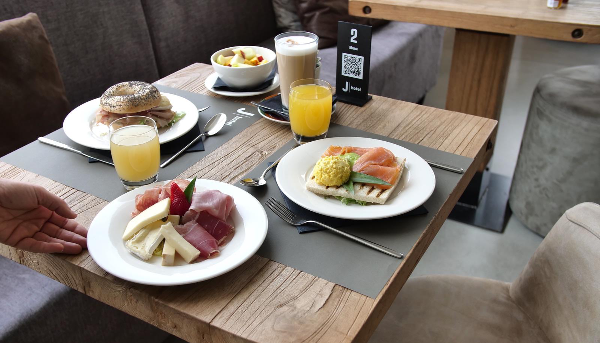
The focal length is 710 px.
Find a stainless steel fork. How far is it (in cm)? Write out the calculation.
Location: (302, 220)
Opposite edges: (264, 204), (401, 256)
Apparent size = sqrt((401 - 264)^2 + (256 - 204)^2) = 147 px
True size: about 22.3 cm
Depth = focal length * true size / apparent size = 710 * 22.3 / 147 = 107.7 cm
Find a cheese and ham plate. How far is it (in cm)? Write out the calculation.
Location: (176, 234)
Opposite edges: (87, 244), (266, 223)
Apparent size = sqrt((266 - 87)^2 + (244 - 223)^2) = 180 px
True size: about 25.2 cm
Depth = focal length * true size / apparent size = 710 * 25.2 / 180 = 99.4 cm
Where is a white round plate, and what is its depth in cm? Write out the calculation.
Location: (182, 271)
Opposite edges: (87, 249), (266, 229)
Apparent size = sqrt((266 - 87)^2 + (249 - 229)^2) = 180 px
True size: about 25.0 cm
Depth = focal length * true size / apparent size = 710 * 25.0 / 180 = 98.6 cm
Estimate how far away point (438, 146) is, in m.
1.254
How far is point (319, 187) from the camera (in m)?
1.089
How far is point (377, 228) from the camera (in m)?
1.043
